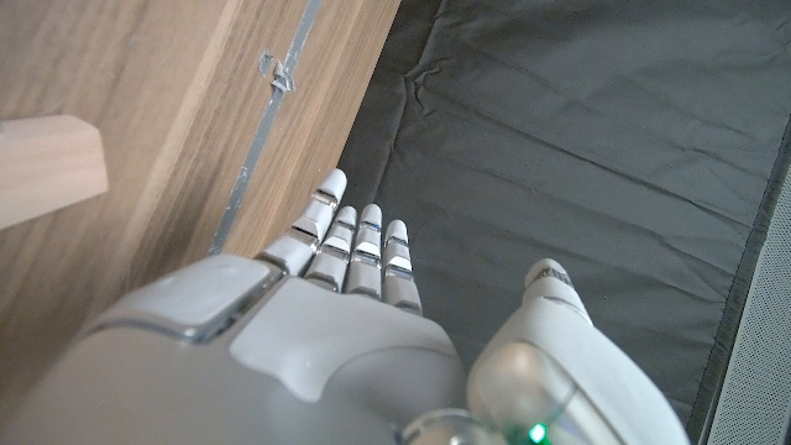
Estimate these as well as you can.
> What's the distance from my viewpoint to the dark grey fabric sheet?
55.5 cm
